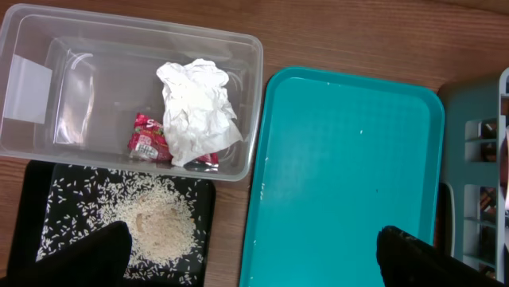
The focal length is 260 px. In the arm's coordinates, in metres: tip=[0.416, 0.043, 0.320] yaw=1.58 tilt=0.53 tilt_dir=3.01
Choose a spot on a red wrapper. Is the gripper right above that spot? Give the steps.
Red wrapper: pixel (147, 146)
Where the gripper would land: (238, 179)
Offset right in the image ≈ -0.134 m
Offset up in the image ≈ 0.049 m
Image right, in the arm's axes = (cos(yaw), sin(yaw)) = (cos(1.58), sin(1.58)) = (-0.009, 1.000)
Image up, in the arm's axes = (-sin(yaw), cos(yaw)) = (-1.000, -0.009)
Move = offset right × image right + offset up × image up = -0.134 × (-0.009, 1.000) + 0.049 × (-1.000, -0.009) = (-0.048, -0.134) m
Target = tip + move = (0.416, 0.043) + (-0.048, -0.134) = (0.368, -0.091) m
Length of the move = √((-0.048)² + (-0.134)²) = 0.142 m
Lined up (within 0.02 m)? 0.142 ≥ 0.02, so no
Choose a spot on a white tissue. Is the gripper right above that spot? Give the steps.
White tissue: pixel (202, 132)
Where the gripper would land: (238, 179)
Offset right in the image ≈ -0.053 m
Offset up in the image ≈ 0.069 m
Image right, in the arm's axes = (cos(yaw), sin(yaw)) = (cos(1.58), sin(1.58)) = (-0.009, 1.000)
Image up, in the arm's axes = (-sin(yaw), cos(yaw)) = (-1.000, -0.009)
Move = offset right × image right + offset up × image up = -0.053 × (-0.009, 1.000) + 0.069 × (-1.000, -0.009) = (-0.069, -0.054) m
Target = tip + move = (0.416, 0.043) + (-0.069, -0.054) = (0.347, -0.011) m
Length of the move = √((-0.069)² + (-0.054)²) = 0.088 m
Lined up (within 0.02 m)? 0.088 ≥ 0.02, so no
